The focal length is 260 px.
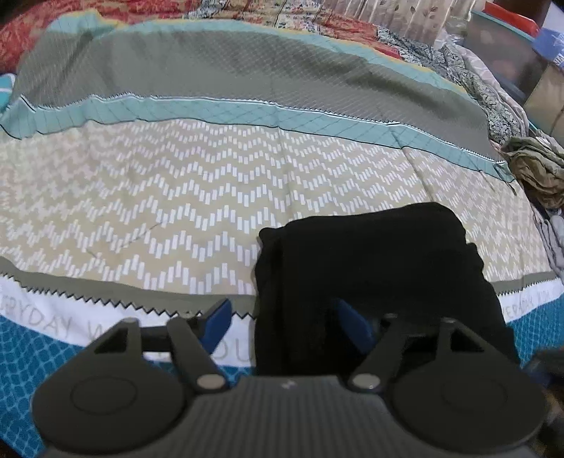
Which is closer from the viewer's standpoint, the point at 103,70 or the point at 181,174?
the point at 181,174

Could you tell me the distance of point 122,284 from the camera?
7.62 inches

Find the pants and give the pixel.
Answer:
[374, 268]

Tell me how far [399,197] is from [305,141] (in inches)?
6.48

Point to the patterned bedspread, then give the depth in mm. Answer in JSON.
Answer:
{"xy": [176, 197], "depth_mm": 263}

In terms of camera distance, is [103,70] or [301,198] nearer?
[301,198]

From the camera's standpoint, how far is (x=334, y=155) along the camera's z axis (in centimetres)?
37.7

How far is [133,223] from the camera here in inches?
9.04

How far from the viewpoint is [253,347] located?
0.197m

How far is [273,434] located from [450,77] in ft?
3.966

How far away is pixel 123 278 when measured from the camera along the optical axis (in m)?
0.197

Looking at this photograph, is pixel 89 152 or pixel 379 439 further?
pixel 89 152

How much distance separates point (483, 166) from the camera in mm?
506

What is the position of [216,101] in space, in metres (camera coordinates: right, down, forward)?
(-0.128, -0.251, 0.410)

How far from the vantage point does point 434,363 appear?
6.0 cm

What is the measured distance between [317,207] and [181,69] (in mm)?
440

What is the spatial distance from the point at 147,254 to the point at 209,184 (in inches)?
4.38

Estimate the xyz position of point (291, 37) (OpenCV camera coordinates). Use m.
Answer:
(0.007, -0.484, 0.483)

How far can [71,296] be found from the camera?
0.171 meters
